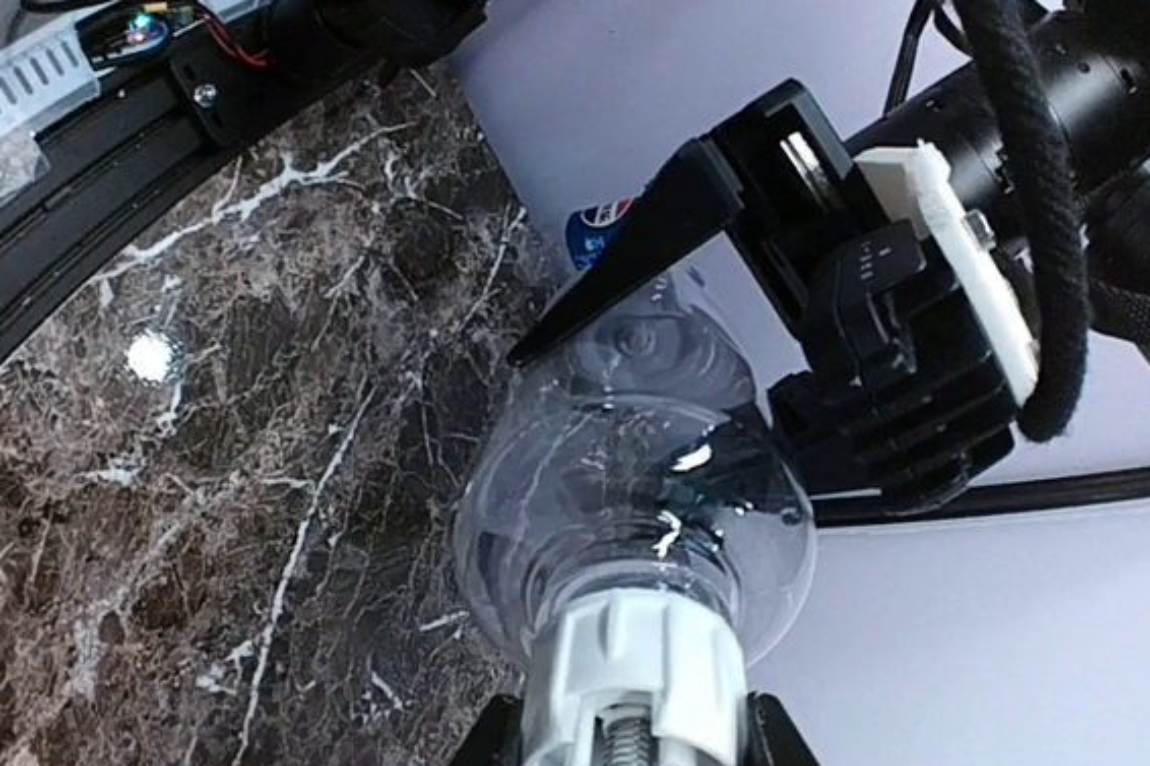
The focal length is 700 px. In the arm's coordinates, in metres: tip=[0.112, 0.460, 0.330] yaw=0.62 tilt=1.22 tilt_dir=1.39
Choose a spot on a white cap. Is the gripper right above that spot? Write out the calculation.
White cap: at (639, 667)
Going straight down, the gripper lands at: (32, 570)
Gap right in the image ~ -0.013 m, ignoring height (the point only appears right of the landing spot because of the viewpoint)
Gap up in the image ~ 0.012 m, ignoring height (the point only appears below the landing spot because of the viewpoint)
Image right, in the arm's axes = (cos(yaw), sin(yaw)) = (cos(0.62), sin(0.62)) = (0.814, 0.581)
Image up, in the arm's axes = (-sin(yaw), cos(yaw)) = (-0.581, 0.814)
Move = gap right * image right + gap up * image up = -0.013 * (0.814, 0.581) + 0.012 * (-0.581, 0.814) = (-0.018, 0.002) m
New position = tip + move = (0.112, 0.460) + (-0.018, 0.002) = (0.094, 0.462) m
Distance to move = sqrt((-0.018)**2 + 0.002**2) = 0.018 m
Lined up (within 0.02 m)? 0.018 < 0.02, so yes
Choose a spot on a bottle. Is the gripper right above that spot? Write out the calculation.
Bottle: at (634, 523)
Going straight down, the gripper lands at: (32, 570)
Gap right in the image ~ 0.009 m
Gap up in the image ~ 0.032 m
Image right, in the arm's axes = (cos(yaw), sin(yaw)) = (cos(0.62), sin(0.62)) = (0.814, 0.581)
Image up, in the arm's axes = (-sin(yaw), cos(yaw)) = (-0.581, 0.814)
Move = gap right * image right + gap up * image up = 0.009 * (0.814, 0.581) + 0.032 * (-0.581, 0.814) = (-0.011, 0.031) m
New position = tip + move = (0.112, 0.460) + (-0.011, 0.031) = (0.101, 0.491) m
Distance to move = sqrt((-0.011)**2 + 0.031**2) = 0.033 m
Lined up (within 0.02 m)? 0.033 >= 0.02, so no
